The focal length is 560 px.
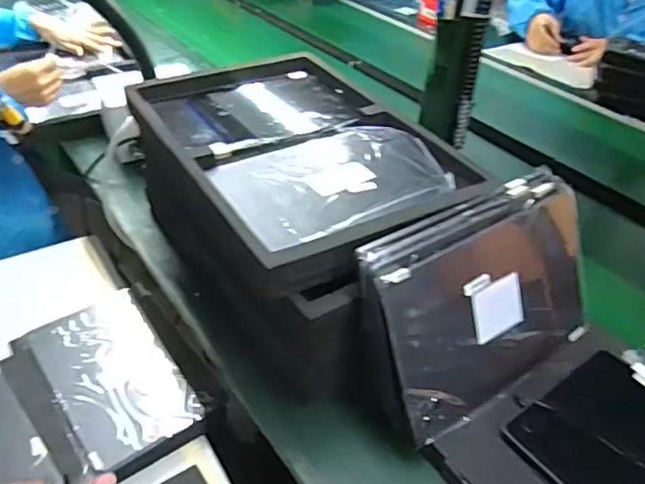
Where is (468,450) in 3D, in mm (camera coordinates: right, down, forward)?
(139, 198, 527)

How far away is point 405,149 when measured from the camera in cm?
66.3

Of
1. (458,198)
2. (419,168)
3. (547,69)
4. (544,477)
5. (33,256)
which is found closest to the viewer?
(544,477)

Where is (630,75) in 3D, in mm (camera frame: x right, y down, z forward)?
(635, -343, 1145)

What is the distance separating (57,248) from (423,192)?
25.39 inches

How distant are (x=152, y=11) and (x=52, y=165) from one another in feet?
2.402

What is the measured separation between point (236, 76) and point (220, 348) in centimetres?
39.7

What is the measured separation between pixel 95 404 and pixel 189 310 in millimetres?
154

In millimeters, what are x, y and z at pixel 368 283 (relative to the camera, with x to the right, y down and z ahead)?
(39, 35, 468)

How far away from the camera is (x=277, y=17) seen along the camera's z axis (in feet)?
5.278

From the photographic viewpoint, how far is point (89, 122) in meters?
1.033

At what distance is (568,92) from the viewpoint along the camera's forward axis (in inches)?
51.05

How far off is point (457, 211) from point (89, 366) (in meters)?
0.498

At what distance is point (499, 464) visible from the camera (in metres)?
0.509

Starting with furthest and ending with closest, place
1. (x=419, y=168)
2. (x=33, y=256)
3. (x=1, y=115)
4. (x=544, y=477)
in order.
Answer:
(x=33, y=256)
(x=1, y=115)
(x=419, y=168)
(x=544, y=477)

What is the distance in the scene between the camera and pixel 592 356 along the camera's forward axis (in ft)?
1.927

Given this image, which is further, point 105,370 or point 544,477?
point 105,370

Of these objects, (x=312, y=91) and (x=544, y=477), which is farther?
(x=312, y=91)

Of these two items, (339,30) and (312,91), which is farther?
(339,30)

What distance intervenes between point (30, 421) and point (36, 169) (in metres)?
0.635

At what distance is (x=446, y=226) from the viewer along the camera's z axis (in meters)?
0.510

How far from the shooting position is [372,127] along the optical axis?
694mm

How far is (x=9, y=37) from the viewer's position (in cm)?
114.2
